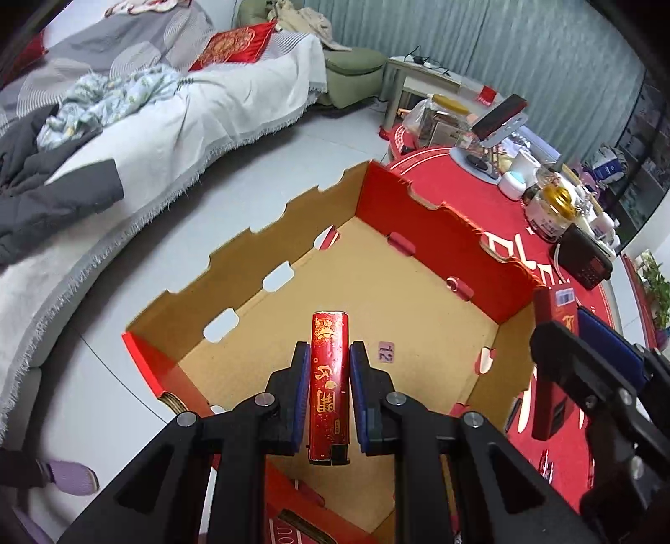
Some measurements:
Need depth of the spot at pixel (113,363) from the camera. Depth: 0.555 metres.
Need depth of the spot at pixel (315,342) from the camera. Depth: 0.123 metres.
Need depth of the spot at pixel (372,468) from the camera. Depth: 0.181 metres.
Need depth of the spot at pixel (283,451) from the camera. Depth: 0.066 metres.
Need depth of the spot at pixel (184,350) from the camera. Depth: 0.206 metres.
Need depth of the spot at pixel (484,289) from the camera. Depth: 0.261 metres.
